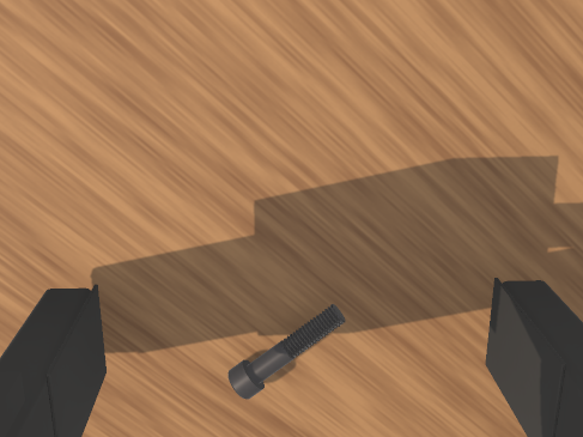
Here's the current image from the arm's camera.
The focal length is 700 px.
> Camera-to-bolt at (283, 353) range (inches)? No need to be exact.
6in
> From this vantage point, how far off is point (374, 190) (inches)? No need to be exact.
6in
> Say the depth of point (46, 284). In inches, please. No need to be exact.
6in
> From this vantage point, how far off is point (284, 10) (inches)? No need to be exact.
5in
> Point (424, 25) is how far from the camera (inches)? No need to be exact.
5in
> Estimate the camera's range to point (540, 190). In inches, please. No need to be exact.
6in
